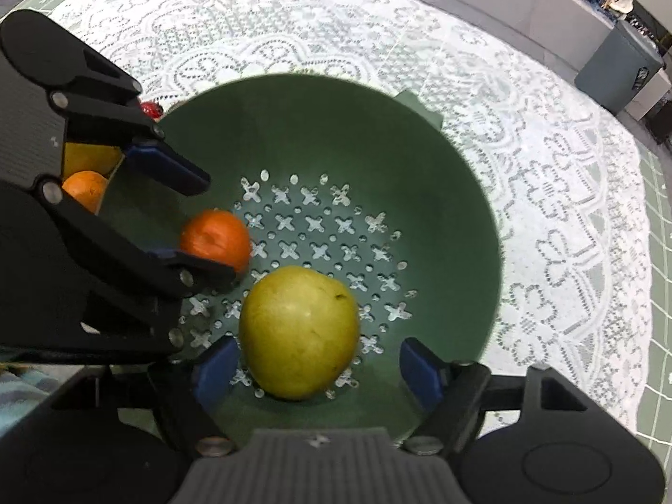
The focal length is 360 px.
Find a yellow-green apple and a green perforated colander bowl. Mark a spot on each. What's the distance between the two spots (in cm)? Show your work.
Yellow-green apple: pixel (299, 330), depth ≈ 13.8 cm
Green perforated colander bowl: pixel (444, 167), depth ≈ 18.7 cm
Difference across the image ≈ 11.1 cm
Depth difference = 18.7 - 13.8 = 4.9 cm
Distance = √(difference across the image² + depth difference²) = √(11.1² + 4.9²) = 12.1 cm
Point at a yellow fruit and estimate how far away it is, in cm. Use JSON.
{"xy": [87, 159], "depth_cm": 20.3}
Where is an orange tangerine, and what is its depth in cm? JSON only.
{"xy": [217, 239], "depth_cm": 18.6}
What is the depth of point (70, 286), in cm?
7.7
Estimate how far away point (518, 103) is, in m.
0.329
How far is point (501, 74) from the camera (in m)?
0.345
